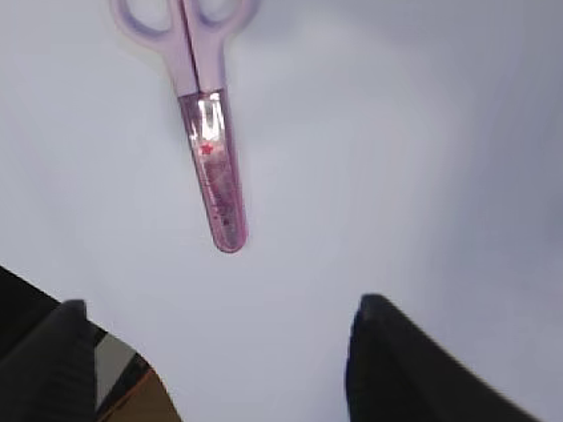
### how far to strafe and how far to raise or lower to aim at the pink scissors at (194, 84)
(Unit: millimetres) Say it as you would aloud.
Six millimetres to the left, one millimetre up.

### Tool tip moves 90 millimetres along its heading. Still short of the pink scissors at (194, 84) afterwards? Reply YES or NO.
YES.

